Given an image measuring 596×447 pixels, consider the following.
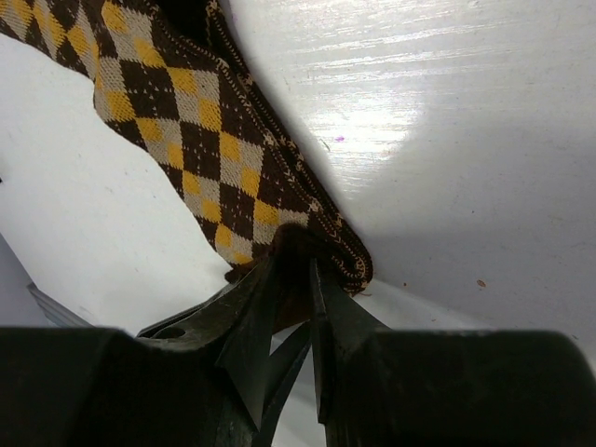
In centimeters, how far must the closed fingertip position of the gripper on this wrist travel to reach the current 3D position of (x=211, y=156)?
5.6

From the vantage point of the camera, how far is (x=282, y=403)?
17.1cm

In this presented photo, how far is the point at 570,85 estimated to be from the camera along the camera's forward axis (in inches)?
3.17

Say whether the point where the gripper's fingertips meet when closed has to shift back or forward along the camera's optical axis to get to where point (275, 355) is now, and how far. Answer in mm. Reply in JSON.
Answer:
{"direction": "forward", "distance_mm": 37}

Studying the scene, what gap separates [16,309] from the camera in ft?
2.076

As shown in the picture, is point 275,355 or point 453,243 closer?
point 453,243

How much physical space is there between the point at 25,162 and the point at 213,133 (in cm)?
27.7

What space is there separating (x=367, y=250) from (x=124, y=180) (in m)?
0.167

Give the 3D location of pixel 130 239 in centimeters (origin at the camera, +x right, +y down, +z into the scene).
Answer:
(-13.0, 1.4, 27.0)

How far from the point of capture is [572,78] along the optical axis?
8.0 cm

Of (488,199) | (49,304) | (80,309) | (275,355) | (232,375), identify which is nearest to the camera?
(232,375)

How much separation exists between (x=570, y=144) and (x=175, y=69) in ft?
0.412

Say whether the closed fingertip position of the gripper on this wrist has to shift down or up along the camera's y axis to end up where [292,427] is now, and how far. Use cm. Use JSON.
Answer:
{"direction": "down", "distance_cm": 13.5}

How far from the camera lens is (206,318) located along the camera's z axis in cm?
8.5

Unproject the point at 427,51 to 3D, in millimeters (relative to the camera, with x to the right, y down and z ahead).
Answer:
(32, -44, 94)

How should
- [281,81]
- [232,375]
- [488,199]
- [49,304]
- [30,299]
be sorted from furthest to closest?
[30,299], [49,304], [281,81], [488,199], [232,375]

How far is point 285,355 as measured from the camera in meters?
0.181

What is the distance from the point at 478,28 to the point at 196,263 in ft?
0.633

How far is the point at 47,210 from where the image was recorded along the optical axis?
357 millimetres

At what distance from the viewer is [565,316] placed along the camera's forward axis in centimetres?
10.7

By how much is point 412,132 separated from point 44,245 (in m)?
0.480

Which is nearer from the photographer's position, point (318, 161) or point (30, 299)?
point (318, 161)

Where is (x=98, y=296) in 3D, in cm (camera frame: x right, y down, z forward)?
(-23.2, 8.4, 40.6)

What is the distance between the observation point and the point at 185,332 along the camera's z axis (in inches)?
2.94

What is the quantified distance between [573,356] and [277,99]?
0.381ft

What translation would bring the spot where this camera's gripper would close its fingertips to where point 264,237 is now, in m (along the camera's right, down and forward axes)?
(-0.012, -0.012, 0.005)

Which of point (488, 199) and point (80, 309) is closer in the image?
point (488, 199)
